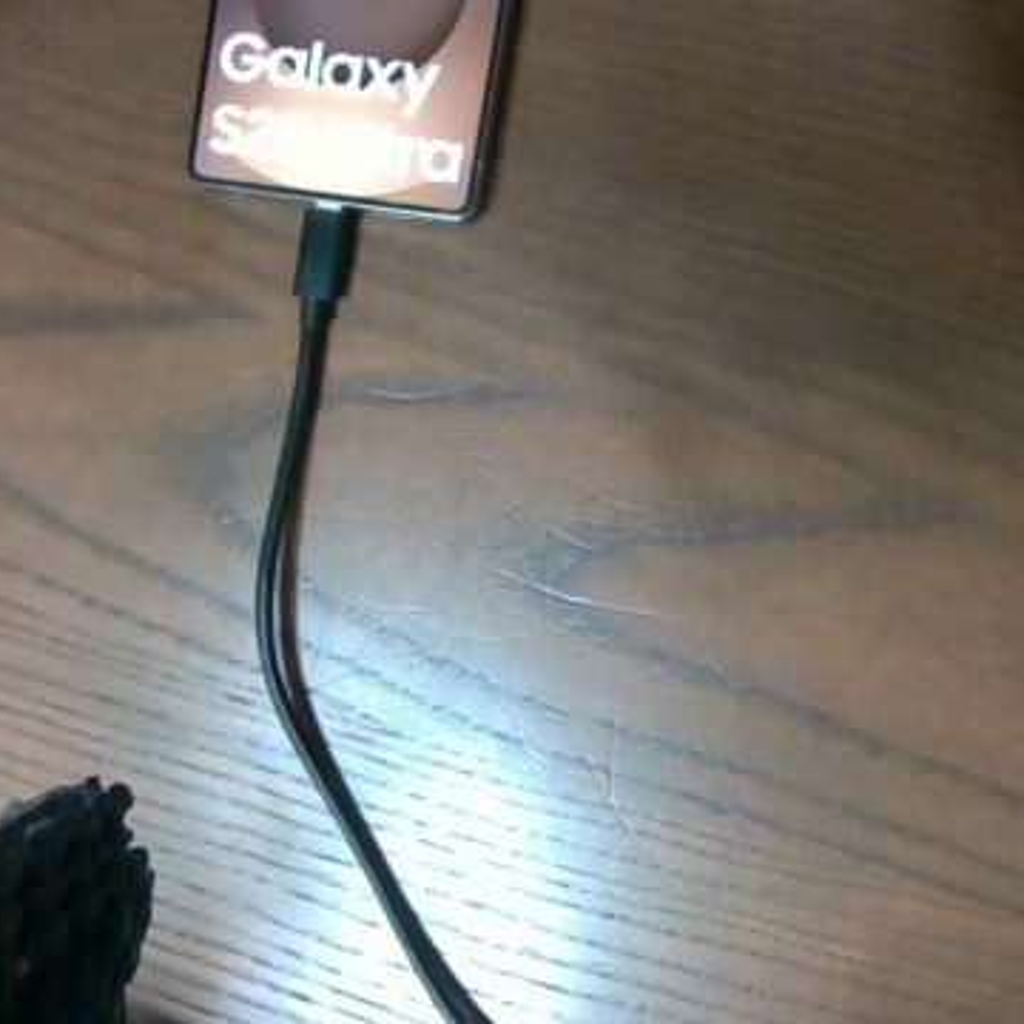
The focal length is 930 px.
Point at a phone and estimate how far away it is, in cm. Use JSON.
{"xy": [351, 83], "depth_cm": 23.2}
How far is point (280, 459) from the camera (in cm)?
24.1
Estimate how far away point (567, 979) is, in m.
0.244
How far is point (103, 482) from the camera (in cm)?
24.8
